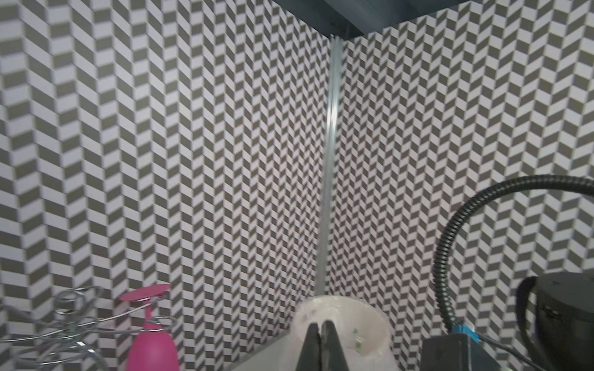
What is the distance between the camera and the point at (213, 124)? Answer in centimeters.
I'd estimate 54.6 centimeters.
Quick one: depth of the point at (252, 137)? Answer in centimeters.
61.7 centimeters from the camera.
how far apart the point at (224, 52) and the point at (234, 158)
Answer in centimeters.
21.9 centimeters
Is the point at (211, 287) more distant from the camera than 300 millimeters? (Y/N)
Y
